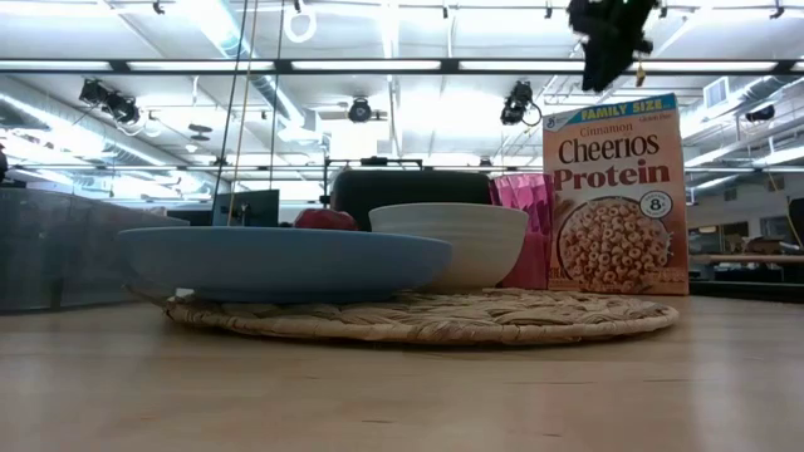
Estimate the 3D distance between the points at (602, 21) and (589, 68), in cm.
8.4
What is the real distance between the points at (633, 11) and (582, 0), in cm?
7.4
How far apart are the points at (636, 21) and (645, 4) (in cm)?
2.3
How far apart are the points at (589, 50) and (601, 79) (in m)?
0.074
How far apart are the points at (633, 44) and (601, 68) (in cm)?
11.5
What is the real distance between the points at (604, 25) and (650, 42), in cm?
15.3
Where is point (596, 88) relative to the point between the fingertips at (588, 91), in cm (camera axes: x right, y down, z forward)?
1.8, -0.8, 1.2
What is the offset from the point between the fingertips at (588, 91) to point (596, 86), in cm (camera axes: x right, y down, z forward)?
1.7, -1.2, 1.1
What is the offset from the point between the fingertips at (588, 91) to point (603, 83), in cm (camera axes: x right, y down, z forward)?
2.6, -1.3, 0.3
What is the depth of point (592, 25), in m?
0.557
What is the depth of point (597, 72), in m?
0.616
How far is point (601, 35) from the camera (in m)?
0.551
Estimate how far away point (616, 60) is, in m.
0.651
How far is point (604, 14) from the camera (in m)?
0.608
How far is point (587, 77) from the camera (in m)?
0.630
